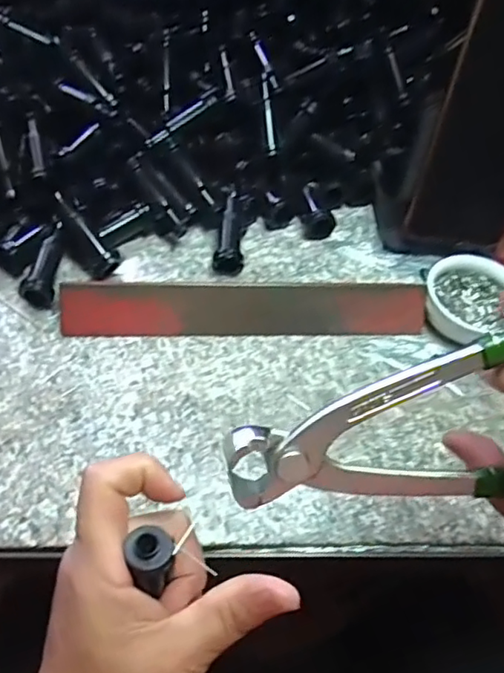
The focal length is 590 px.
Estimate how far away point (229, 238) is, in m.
0.442
